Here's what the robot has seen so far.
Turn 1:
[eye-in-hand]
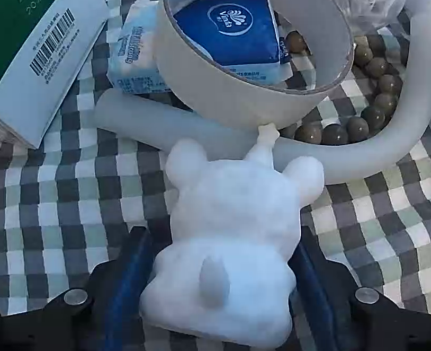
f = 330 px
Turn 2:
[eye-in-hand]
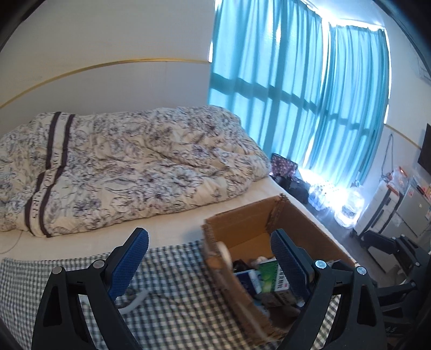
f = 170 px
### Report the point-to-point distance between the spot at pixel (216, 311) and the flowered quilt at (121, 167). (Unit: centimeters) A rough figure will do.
58 centimeters.

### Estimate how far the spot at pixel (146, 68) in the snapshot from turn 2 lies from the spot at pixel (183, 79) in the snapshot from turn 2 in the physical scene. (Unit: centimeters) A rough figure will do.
28 centimeters.

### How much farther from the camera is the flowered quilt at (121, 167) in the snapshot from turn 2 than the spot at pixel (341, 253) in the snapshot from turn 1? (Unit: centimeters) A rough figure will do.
47 centimeters.

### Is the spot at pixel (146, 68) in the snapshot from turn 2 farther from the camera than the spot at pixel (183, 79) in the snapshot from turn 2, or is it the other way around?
The spot at pixel (183, 79) in the snapshot from turn 2.

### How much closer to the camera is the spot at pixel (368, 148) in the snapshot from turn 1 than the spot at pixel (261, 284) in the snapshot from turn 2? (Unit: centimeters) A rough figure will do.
14 centimeters.

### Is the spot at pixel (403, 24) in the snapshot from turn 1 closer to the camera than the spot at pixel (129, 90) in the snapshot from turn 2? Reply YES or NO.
YES.

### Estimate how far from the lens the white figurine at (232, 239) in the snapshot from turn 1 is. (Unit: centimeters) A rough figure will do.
9 centimeters.

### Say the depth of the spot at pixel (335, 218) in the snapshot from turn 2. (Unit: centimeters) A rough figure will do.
136 centimeters.

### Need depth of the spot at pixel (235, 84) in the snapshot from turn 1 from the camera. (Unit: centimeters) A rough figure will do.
10 centimeters.

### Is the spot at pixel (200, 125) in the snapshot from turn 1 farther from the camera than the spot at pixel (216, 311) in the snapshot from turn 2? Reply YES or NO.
NO.

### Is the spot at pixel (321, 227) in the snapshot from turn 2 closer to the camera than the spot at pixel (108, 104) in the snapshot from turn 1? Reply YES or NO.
NO.

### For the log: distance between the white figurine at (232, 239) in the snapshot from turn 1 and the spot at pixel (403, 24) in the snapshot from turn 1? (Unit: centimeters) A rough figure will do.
16 centimeters.

